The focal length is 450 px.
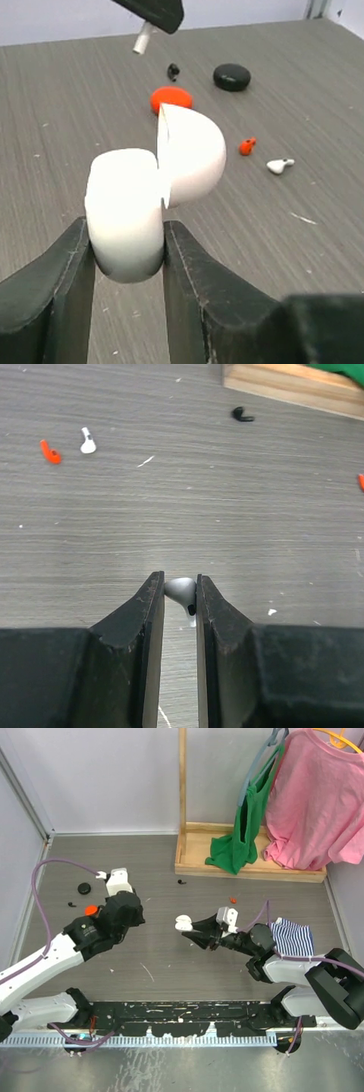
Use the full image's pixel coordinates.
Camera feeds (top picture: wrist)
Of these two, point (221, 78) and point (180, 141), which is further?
point (221, 78)

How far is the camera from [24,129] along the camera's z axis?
48.5 cm

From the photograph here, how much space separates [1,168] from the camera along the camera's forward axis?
0.433 meters

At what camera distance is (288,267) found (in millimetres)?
380

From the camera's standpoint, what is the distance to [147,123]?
0.517 meters

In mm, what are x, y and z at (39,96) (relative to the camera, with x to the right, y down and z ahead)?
(-175, -106, 538)

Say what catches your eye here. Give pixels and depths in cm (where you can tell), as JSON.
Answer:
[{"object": "lid", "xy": [189, 157], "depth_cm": 12.0}, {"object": "red case", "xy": [172, 98]}, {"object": "white case", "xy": [123, 194], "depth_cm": 11.6}]

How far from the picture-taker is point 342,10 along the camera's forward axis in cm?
82.5

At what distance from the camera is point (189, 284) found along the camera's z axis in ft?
0.296

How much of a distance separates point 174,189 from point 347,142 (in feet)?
1.485

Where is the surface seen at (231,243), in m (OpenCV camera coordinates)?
(0.041, 0.053, 0.394)

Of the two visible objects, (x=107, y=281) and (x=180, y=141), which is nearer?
(x=180, y=141)

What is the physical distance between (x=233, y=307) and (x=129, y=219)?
1.78 inches

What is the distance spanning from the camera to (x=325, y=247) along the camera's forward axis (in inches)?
15.88

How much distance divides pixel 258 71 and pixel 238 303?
595 mm

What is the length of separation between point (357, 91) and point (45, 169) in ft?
1.399

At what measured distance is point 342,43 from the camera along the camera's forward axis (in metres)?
0.743

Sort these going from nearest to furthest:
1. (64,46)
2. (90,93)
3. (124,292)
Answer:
(124,292), (90,93), (64,46)
